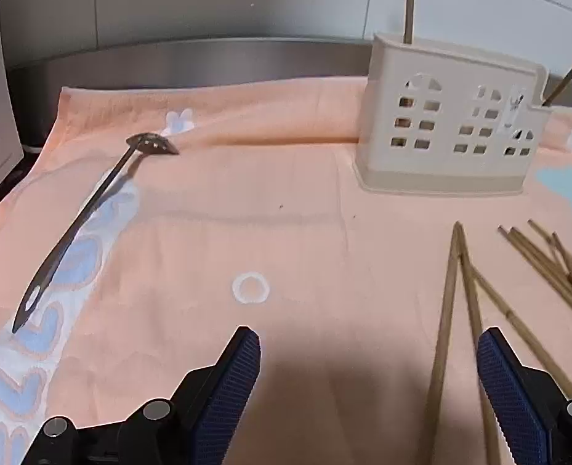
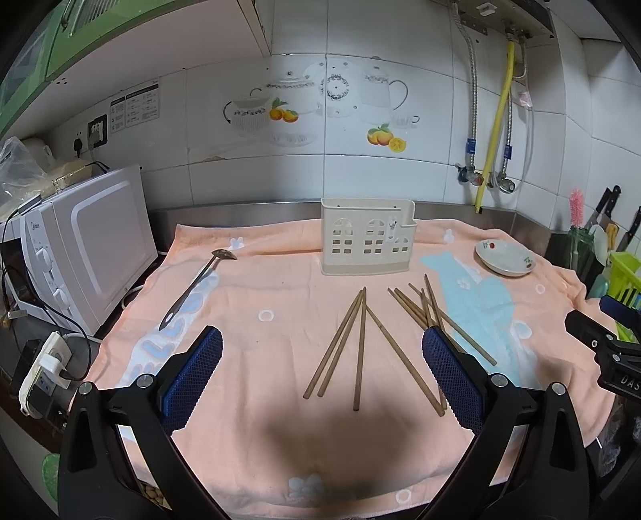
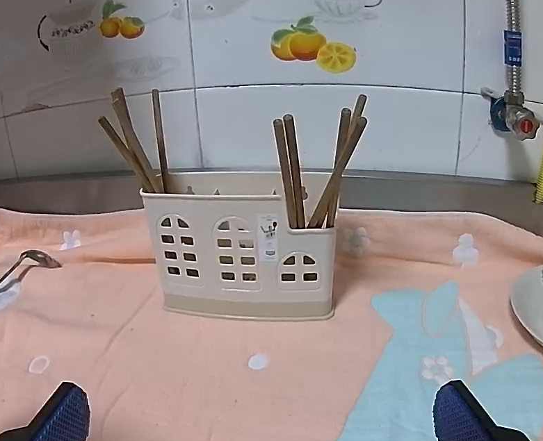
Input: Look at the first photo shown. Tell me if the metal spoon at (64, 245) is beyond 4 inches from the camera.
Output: yes
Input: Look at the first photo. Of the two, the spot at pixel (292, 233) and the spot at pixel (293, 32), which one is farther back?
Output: the spot at pixel (293, 32)
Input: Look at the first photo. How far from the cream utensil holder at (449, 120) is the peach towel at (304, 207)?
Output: approximately 5.9 inches
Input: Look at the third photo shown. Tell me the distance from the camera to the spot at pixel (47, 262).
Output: approximately 21.3 inches
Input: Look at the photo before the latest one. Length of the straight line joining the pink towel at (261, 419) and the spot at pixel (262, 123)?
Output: approximately 21.7 inches
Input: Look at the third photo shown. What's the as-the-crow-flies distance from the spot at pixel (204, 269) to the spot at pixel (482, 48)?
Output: approximately 16.3 inches
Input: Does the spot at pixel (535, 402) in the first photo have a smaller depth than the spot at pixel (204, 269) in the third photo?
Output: yes
